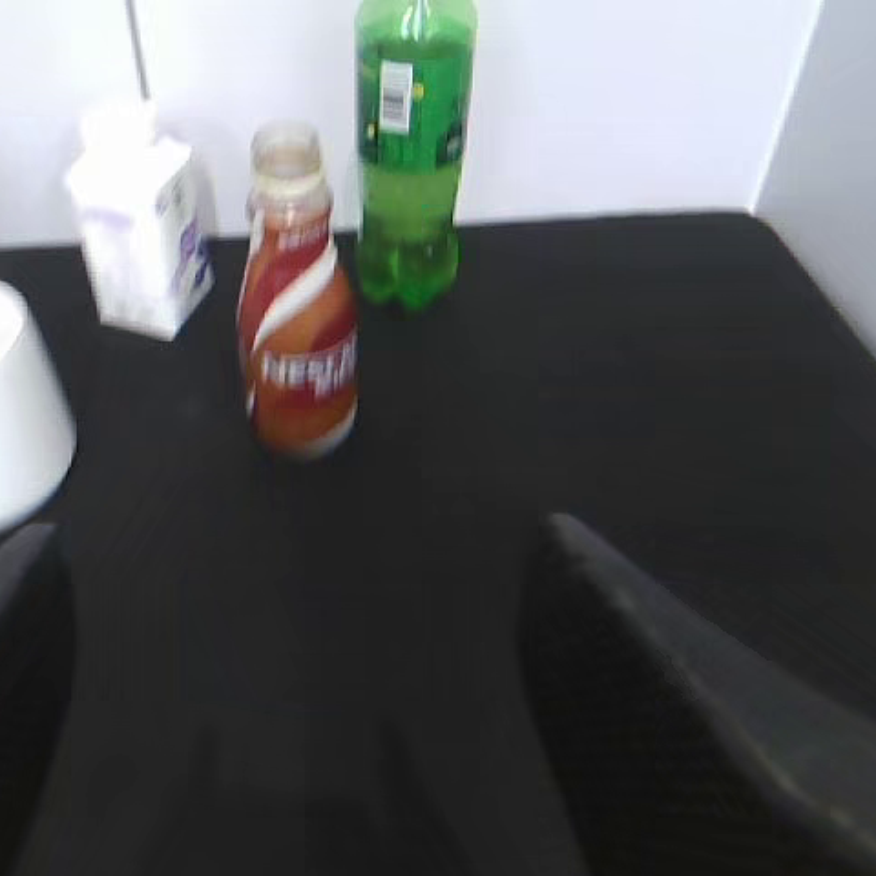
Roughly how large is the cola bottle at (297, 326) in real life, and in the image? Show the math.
True span: about 15.6 cm
Edges: (297, 125), (297, 457)
Apparent span = 457 - 125 = 332 px
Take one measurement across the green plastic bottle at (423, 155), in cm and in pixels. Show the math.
True span: about 5.4 cm
Edges: (360, 155), (462, 155)
Apparent span = 462 - 360 = 102 px
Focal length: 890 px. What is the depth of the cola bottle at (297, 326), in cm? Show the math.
Distance = focal length * true span / apparent span = 890 * 15.6 / 332 = 41.8 cm
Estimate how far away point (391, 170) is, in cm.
46.9
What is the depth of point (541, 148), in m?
0.57
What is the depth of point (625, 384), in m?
0.46
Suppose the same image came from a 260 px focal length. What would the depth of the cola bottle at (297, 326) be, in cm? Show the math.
Distance = focal length * true span / apparent span = 260 * 15.6 / 332 = 12.2 cm
